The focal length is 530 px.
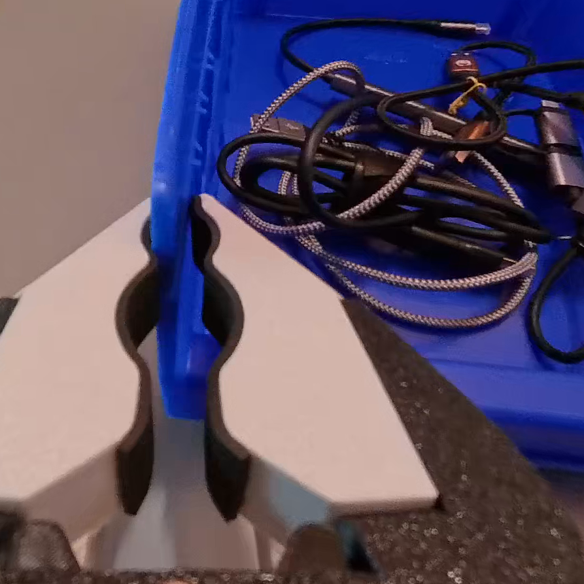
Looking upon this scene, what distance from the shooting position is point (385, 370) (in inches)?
3.48

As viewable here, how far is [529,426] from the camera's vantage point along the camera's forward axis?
0.488 ft

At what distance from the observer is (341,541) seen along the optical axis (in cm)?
6.6

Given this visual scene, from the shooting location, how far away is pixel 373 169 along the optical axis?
221mm

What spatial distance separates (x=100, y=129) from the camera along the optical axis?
251 mm

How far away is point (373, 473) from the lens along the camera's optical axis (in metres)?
0.073

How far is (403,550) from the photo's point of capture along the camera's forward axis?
0.215 ft

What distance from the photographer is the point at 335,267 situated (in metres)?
0.221

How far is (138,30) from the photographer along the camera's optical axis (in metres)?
0.306

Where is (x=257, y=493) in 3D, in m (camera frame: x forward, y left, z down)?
(0.073, 0.005, 0.027)
